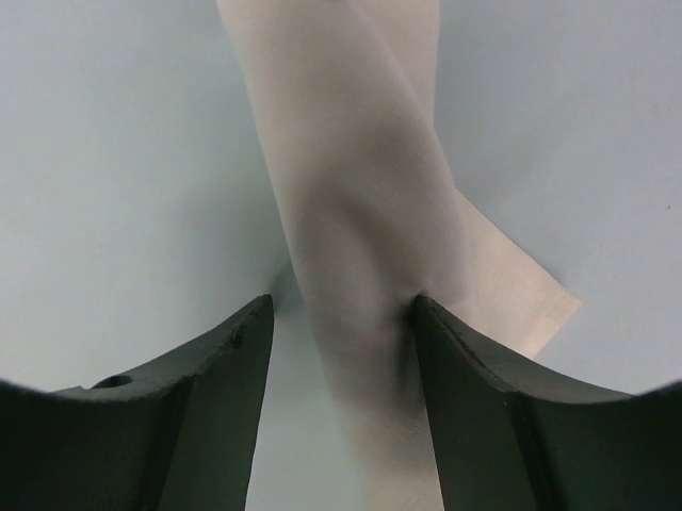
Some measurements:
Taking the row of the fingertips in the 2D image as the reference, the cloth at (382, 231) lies above it.
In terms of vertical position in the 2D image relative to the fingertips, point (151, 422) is further down.
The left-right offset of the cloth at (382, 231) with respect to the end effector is 1.2 cm right.
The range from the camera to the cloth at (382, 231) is 13.0 cm.
